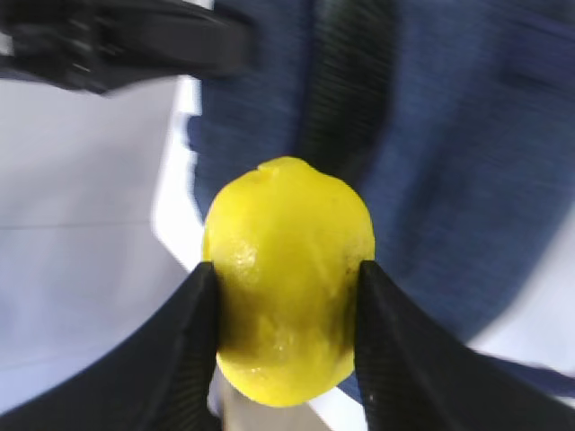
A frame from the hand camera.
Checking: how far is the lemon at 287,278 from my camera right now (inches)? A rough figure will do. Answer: 4 in
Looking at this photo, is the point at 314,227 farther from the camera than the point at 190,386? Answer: yes
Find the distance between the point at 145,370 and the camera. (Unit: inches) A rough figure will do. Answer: 3 in
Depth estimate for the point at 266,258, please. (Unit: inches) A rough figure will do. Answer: 4 in
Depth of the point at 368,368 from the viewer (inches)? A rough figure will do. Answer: 4 in
